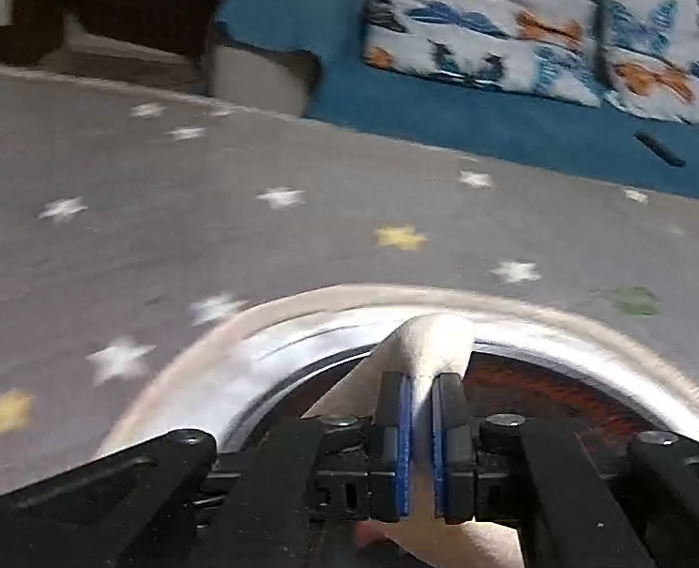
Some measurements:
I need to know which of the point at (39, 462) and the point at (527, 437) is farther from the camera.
The point at (39, 462)

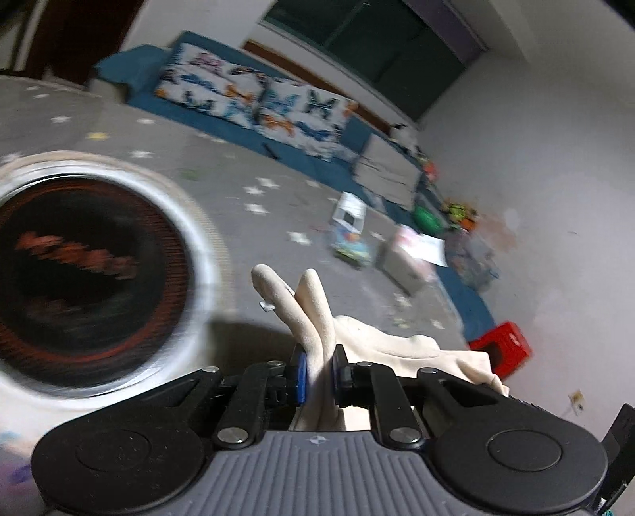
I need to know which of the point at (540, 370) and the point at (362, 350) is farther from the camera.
The point at (540, 370)

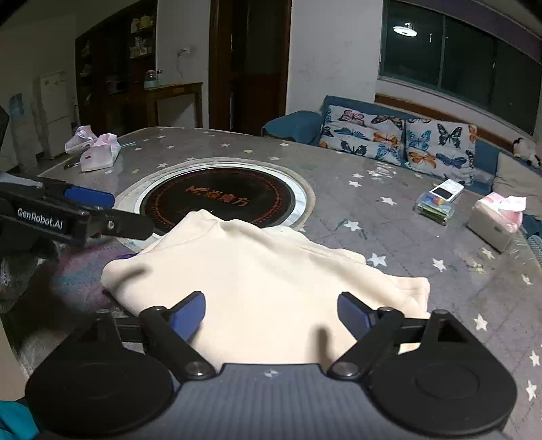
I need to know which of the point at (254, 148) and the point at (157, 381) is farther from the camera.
The point at (254, 148)

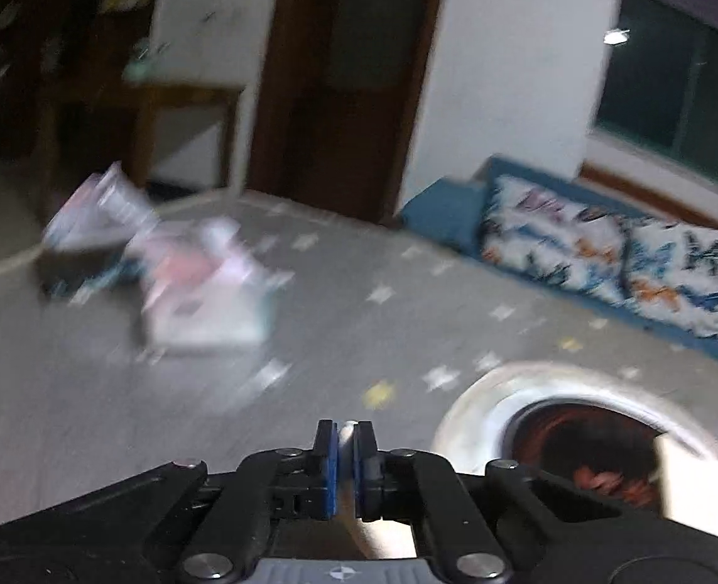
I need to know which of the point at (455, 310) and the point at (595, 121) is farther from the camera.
The point at (595, 121)

